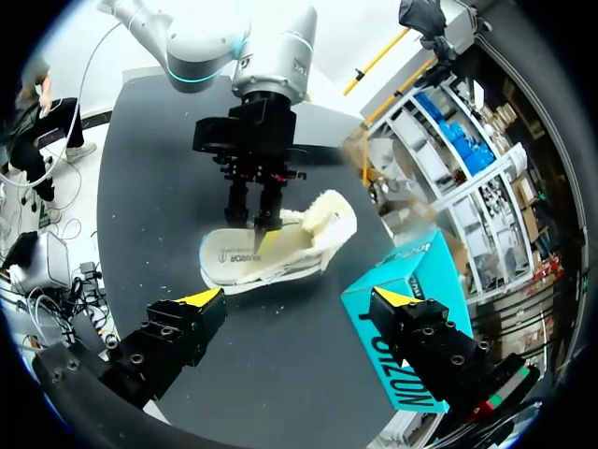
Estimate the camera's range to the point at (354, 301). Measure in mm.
Somewhere near 347mm.
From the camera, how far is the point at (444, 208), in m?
Approximately 1.683m.
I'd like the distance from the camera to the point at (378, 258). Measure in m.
0.490m from the camera.
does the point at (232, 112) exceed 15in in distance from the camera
Nope
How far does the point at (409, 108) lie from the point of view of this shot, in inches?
80.8in.
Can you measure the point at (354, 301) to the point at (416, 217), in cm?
Roughly 167.2cm in a straight line.
